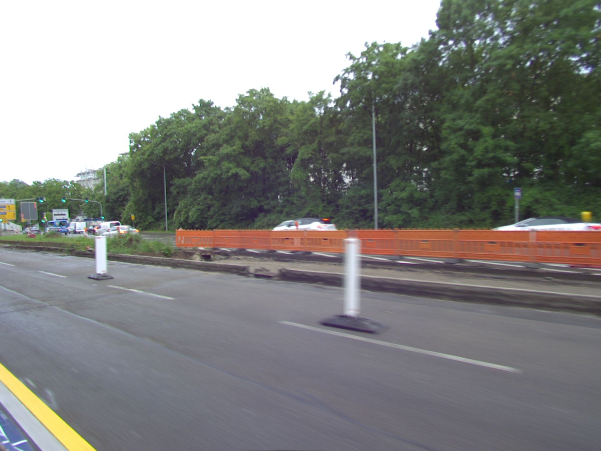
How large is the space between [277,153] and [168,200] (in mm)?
26298

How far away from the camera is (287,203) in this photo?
38.9 meters

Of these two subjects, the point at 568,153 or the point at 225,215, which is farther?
the point at 225,215

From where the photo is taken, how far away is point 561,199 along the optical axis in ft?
72.5

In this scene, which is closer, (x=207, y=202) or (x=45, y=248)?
(x=45, y=248)

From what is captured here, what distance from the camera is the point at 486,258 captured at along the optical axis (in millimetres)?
12040

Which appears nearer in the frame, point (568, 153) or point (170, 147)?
point (568, 153)

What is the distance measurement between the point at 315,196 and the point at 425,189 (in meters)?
10.1

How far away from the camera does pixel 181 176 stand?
6341cm

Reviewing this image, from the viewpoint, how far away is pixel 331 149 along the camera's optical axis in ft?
118

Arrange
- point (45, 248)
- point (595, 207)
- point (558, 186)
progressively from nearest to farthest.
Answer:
point (595, 207) → point (558, 186) → point (45, 248)

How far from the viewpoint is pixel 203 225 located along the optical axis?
47.3m

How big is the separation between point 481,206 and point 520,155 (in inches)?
175

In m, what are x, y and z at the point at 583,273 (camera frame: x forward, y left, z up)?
(9.90, -7.22, -1.19)

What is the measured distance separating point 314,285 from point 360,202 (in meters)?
22.0

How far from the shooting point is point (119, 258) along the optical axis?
17.8 meters

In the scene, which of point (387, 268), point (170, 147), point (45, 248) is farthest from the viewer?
point (170, 147)

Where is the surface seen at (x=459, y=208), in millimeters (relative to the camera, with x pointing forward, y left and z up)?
(26740, -11146, 1187)

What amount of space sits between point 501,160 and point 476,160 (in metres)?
1.31

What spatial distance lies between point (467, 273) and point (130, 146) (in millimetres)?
56093

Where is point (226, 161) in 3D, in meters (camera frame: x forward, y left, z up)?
(39.19, 7.81, 6.55)

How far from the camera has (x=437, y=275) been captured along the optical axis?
1170 cm

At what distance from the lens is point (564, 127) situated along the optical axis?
862 inches
